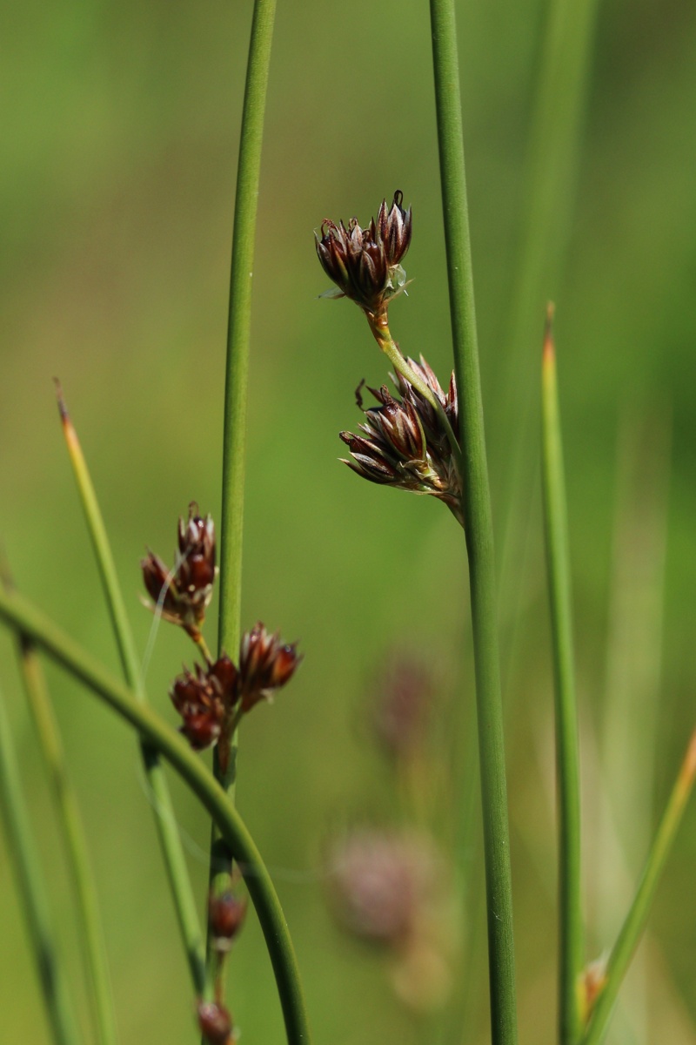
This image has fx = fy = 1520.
What's the camera's distance to the slender stem located at (x=137, y=686)? [centimetres]
Approx. 11.4 cm.

The slender stem located at (x=137, y=686) to pixel (x=381, y=437), how far? [centimetres]
Approx. 2.6 cm.

Camera-to-pixel (x=155, y=592) range? [centimetres]
Approx. 11.9 cm.

how far pixel (x=155, y=592) from pixel (x=476, y=524)
[centimetres]
Approx. 2.8 cm.

How far away does pixel (x=371, y=460) sit from the point where this was shot? [centimetres]
Approx. 11.6 cm.

Is pixel (x=381, y=437) less than 20 cm away from where the picture was taken? (Y/N)
Y.

